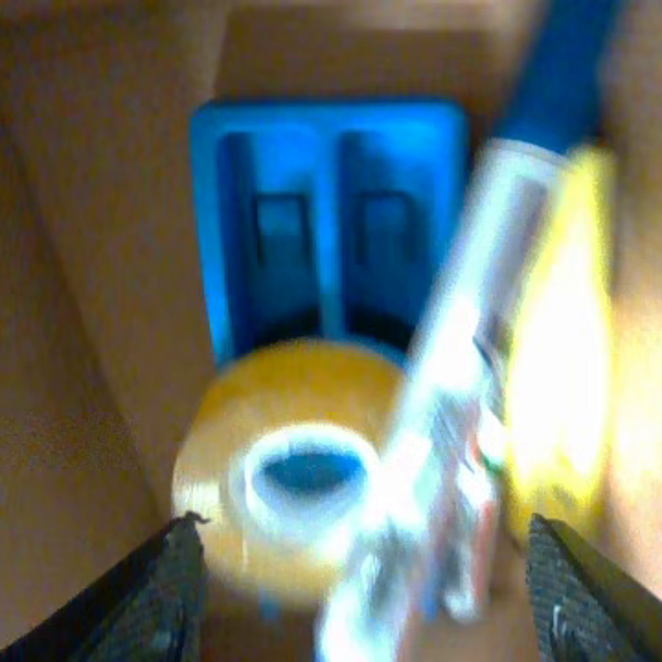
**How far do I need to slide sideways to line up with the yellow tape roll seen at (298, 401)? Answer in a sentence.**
In the left-right direction, the yellow tape roll seen at (298, 401) is displaced from the claw by 1.4 cm to the left.

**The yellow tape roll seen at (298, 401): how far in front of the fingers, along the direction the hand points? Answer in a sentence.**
The yellow tape roll seen at (298, 401) lies ahead of the gripper tips, along the gripper axis, by 2.9 cm.

